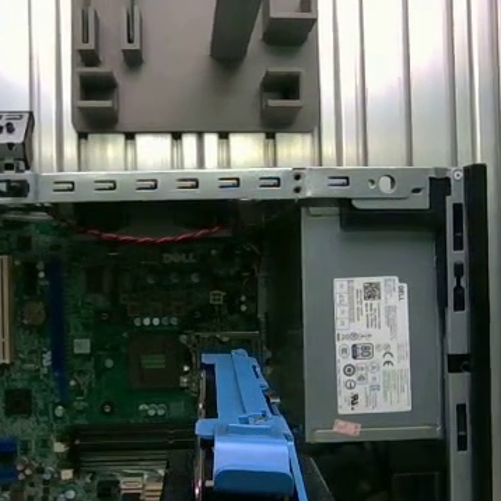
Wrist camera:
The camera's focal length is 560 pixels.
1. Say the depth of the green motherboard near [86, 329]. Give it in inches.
18 in
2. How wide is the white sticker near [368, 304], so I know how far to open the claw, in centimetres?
4 cm
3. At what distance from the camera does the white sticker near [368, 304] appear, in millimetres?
315 mm
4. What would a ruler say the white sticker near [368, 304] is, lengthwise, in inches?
3 in
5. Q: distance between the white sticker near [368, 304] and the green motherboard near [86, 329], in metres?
0.24 m
